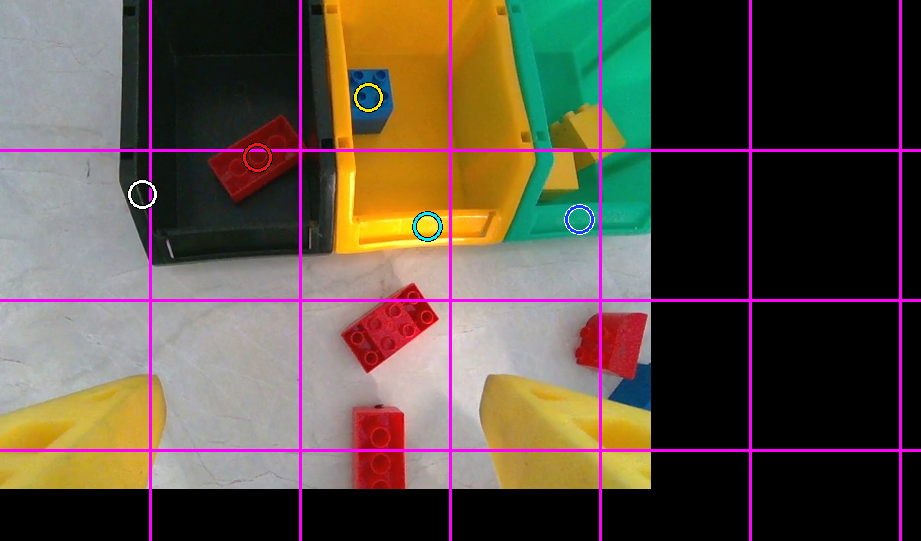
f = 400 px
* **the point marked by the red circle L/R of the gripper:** Left.
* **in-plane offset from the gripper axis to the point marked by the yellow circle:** Right: 3.4 cm, up: 4.3 cm.
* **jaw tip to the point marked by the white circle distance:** 18.0 cm.
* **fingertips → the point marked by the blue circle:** 26.6 cm.
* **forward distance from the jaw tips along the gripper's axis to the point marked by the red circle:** 21.7 cm.
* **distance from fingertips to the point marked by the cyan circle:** 19.5 cm.
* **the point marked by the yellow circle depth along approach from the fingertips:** 22.8 cm.
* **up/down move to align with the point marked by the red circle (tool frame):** Up: 0.4 cm.
